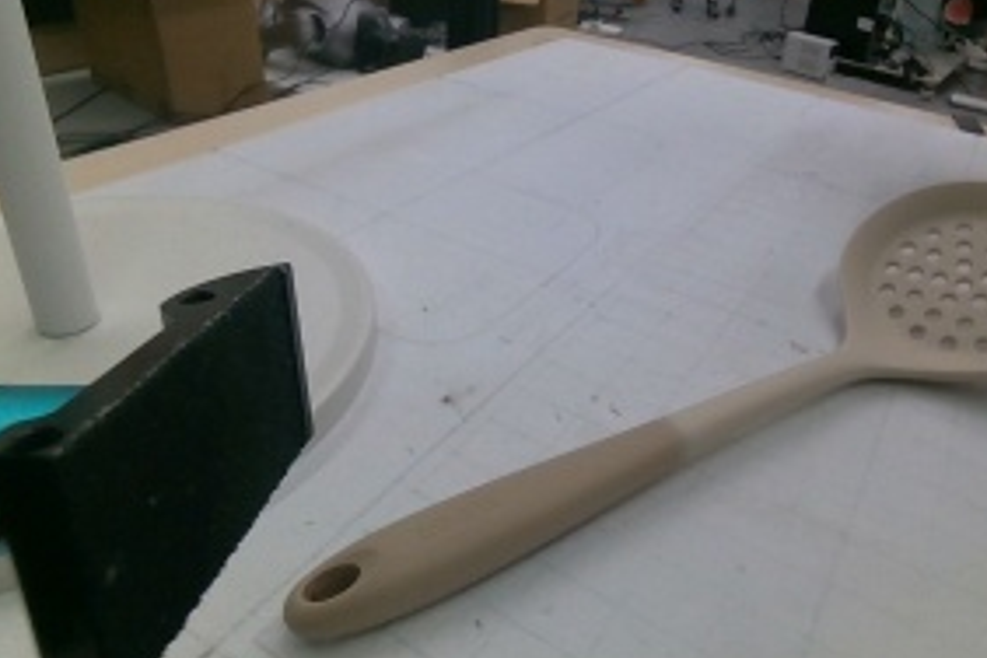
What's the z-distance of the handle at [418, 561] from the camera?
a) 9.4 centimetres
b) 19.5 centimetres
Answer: b)
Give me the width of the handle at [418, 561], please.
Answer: 2.0 centimetres
